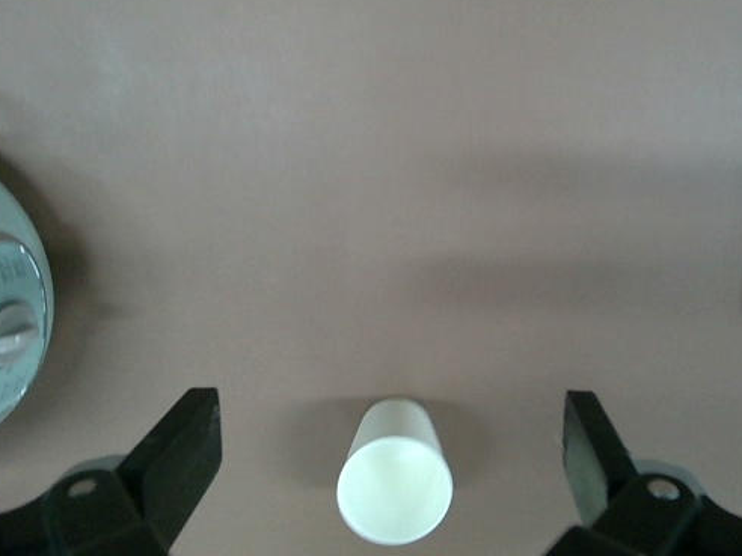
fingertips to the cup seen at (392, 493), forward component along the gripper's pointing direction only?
0.206 metres
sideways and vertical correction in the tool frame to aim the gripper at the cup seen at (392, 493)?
0.014 metres to the left, 0.149 metres down
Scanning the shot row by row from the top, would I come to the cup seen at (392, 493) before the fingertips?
no
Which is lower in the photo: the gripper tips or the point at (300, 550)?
the point at (300, 550)
